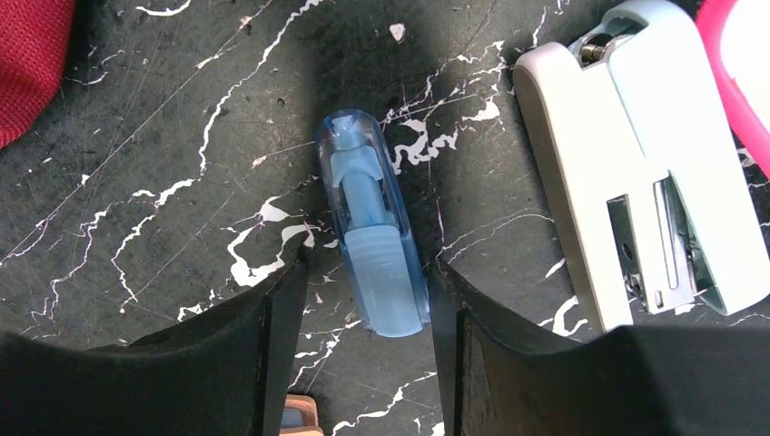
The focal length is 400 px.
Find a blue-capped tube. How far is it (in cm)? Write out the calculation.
Position in the image: (357, 170)
Endpoints: (341, 111), (402, 336)
Apparent size = sqrt((402 - 341)^2 + (336 - 111)^2) = 233 px
Physical size: about 7.5 cm
Distance = focal length * physical size / apparent size = 400 * 7.5 / 233 = 12.9 cm
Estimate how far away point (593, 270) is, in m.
0.12
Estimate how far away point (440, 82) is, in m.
0.12
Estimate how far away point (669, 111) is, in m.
0.10
